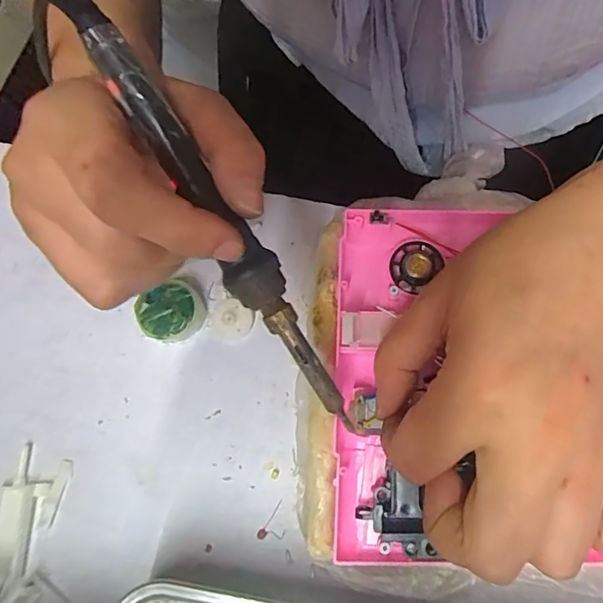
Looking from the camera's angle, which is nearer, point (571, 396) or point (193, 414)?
point (571, 396)

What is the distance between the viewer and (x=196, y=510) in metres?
0.268

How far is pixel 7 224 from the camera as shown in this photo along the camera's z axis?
329 mm

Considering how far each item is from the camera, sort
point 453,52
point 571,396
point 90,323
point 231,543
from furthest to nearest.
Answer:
point 90,323 > point 231,543 > point 453,52 > point 571,396

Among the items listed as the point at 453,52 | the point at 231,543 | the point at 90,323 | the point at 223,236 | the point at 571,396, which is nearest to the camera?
the point at 571,396

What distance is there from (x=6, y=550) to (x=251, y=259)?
0.648 ft

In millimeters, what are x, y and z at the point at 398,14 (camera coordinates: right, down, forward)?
(49, -143, 224)

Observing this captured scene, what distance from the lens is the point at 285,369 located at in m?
0.278

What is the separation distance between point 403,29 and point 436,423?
193mm

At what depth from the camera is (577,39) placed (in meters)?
0.211

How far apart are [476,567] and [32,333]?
0.862 feet

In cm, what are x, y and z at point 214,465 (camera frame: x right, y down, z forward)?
(-4.2, 8.4, 27.2)

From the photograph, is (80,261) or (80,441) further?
(80,441)

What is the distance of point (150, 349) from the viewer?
0.959ft

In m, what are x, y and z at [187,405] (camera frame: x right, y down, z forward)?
(-0.058, 0.054, 0.281)

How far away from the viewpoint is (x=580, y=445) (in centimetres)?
14.8

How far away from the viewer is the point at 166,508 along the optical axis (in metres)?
0.270

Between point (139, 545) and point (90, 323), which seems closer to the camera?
point (139, 545)

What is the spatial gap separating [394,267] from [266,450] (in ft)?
0.386

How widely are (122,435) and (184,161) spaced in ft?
0.533

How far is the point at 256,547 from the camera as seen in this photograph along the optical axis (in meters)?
0.259

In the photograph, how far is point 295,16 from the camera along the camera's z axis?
0.255 m
